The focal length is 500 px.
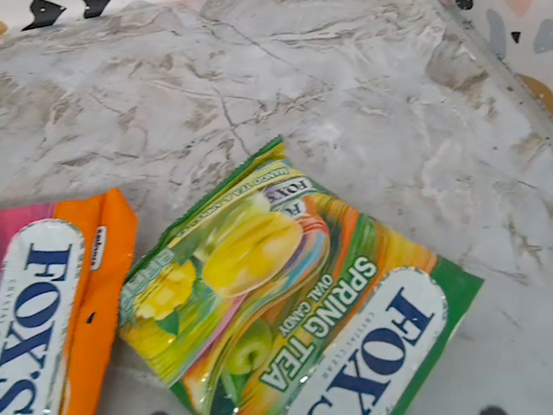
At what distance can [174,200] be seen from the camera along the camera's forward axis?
0.317 metres

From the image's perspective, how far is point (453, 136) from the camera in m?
0.333

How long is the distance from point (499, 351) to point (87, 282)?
0.695ft

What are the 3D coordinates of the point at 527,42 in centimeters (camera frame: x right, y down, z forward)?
(22.2, -13.6, 40.7)

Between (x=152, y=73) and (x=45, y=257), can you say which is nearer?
(x=45, y=257)

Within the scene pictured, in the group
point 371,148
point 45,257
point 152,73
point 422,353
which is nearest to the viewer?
point 422,353

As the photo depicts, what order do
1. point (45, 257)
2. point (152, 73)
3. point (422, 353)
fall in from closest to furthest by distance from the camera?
point (422, 353) < point (45, 257) < point (152, 73)

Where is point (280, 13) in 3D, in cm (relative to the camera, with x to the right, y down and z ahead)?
(0.5, -15.7, 41.8)

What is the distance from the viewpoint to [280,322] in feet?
0.765

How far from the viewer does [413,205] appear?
1.000 ft

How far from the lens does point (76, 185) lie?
328mm

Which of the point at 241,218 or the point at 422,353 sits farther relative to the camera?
the point at 241,218

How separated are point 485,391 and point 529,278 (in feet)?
0.224

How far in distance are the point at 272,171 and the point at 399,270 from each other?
88 mm

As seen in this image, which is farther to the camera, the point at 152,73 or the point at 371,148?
the point at 152,73

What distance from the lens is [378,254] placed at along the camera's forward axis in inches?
9.78

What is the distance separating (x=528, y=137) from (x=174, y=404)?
27.1 centimetres

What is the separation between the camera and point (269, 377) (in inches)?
8.76

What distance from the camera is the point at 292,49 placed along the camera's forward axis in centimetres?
39.2

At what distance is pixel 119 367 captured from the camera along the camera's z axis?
265 millimetres

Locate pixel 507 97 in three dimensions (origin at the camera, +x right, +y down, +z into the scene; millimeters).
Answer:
(175, -78, 353)

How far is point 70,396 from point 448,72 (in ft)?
1.025

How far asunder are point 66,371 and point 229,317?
7.6 cm
